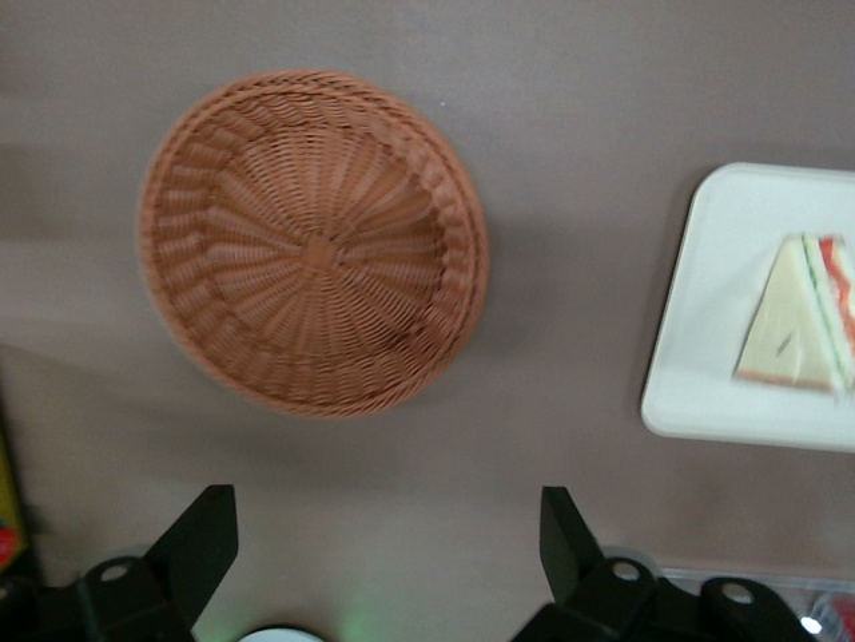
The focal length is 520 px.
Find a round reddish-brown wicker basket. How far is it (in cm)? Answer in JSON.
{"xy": [313, 234], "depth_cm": 46.8}
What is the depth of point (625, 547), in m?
0.596
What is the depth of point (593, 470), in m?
0.561
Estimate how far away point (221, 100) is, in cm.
38.6
